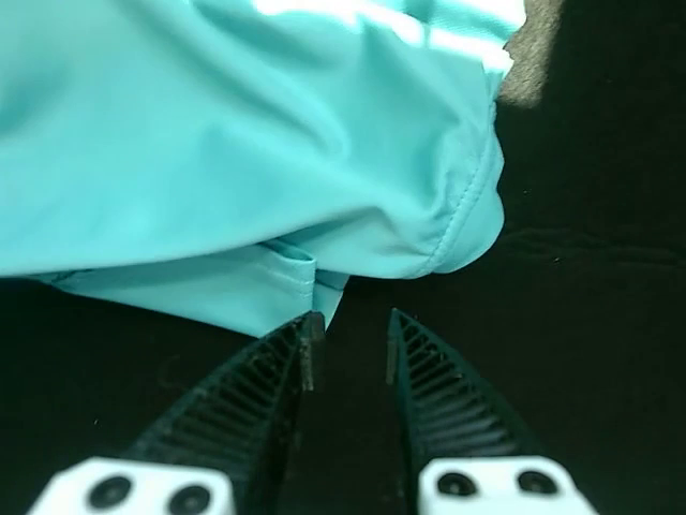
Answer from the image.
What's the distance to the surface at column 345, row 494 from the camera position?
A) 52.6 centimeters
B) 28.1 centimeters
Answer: B
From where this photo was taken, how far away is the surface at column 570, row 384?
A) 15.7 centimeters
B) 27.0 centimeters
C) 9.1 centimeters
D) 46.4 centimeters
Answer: B
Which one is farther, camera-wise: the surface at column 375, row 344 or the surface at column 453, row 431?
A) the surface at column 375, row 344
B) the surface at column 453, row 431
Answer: A
